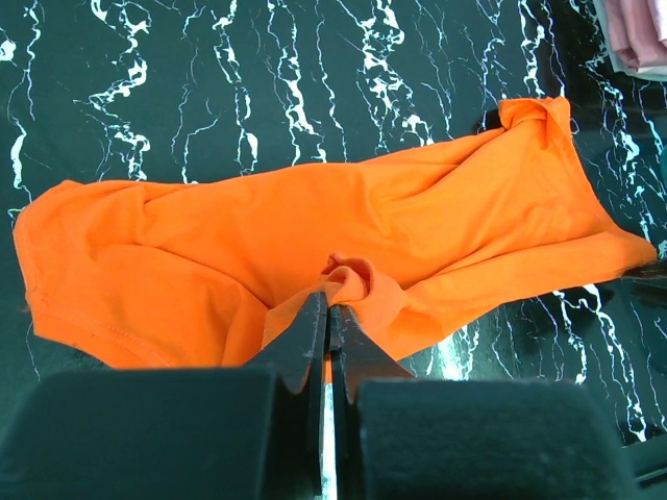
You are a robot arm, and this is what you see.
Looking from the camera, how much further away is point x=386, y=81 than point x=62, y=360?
5.5 inches.

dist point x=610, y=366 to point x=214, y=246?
17.5 inches.

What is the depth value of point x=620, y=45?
20.0 inches.

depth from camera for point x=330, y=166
15.4 inches.

